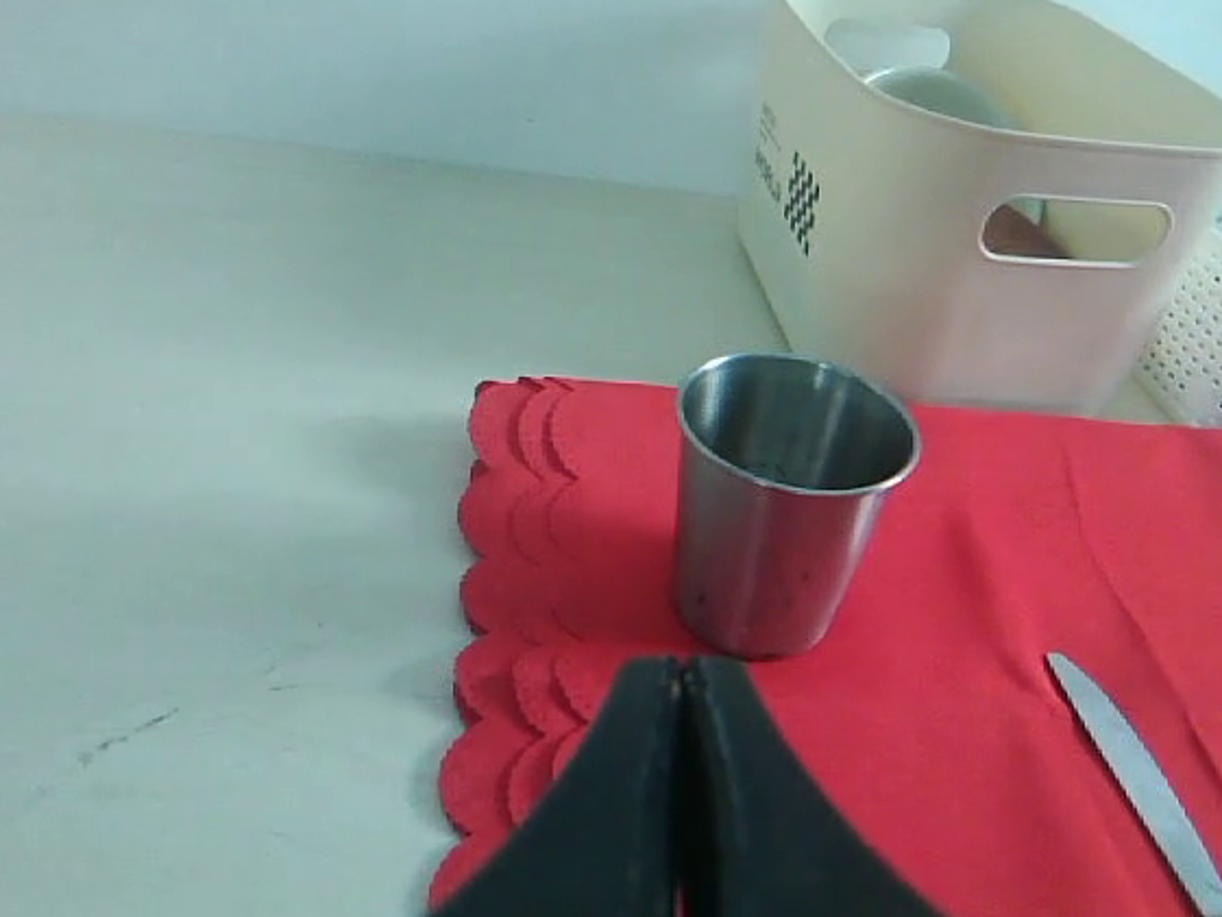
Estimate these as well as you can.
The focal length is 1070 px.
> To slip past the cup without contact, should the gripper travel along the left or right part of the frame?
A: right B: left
B
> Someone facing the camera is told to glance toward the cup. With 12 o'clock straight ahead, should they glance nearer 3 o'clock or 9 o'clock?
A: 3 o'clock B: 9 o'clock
B
